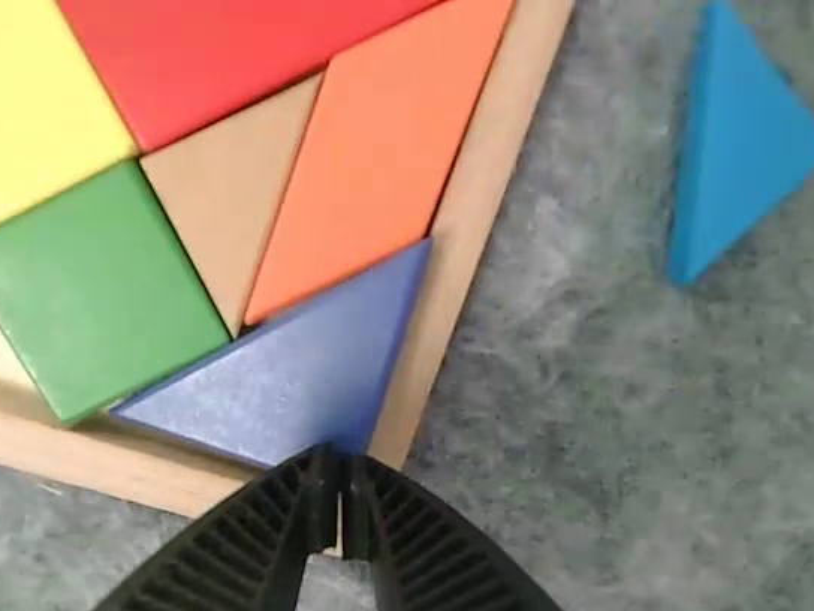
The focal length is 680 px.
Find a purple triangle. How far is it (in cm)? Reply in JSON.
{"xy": [291, 382], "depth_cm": 12.4}
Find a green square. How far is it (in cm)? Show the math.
Location: (90, 286)
Opposite edges: (43, 203), (142, 386)
Apparent span = √((142 − 43)² + (386 − 203)²) = 208 px
Physical span ≈ 3.6 cm
Depth = focal length × physical span / apparent span = 680 × 3.6 / 208 = 11.8 cm
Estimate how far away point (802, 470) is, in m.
0.140
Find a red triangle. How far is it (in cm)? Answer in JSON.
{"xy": [225, 45], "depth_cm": 11.2}
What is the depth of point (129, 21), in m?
0.111
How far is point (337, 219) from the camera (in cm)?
11.9
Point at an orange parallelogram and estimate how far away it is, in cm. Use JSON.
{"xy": [380, 150], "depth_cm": 11.7}
